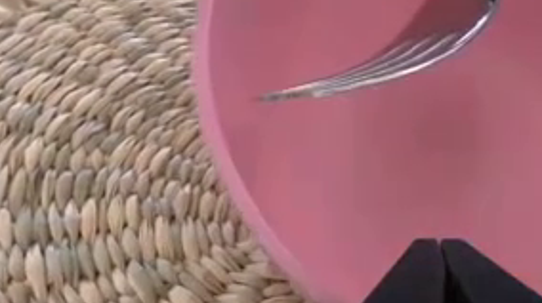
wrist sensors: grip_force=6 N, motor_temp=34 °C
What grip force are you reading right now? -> 6 N
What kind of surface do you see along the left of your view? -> It is a beige, woven surface that looks like a straw mat.
how far away is the tines near column 397, row 63 from the camera in this shot
Report lengths in cm. -> 19.0 centimetres
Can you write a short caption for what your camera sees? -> A shiny metal fork rests in a pink dish on a woven mat.
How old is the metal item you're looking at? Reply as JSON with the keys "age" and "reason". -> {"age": null, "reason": "I can't tell its age from a photo."}
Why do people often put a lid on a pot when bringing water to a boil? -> A lid traps heat and steam, so the water boils sooner.
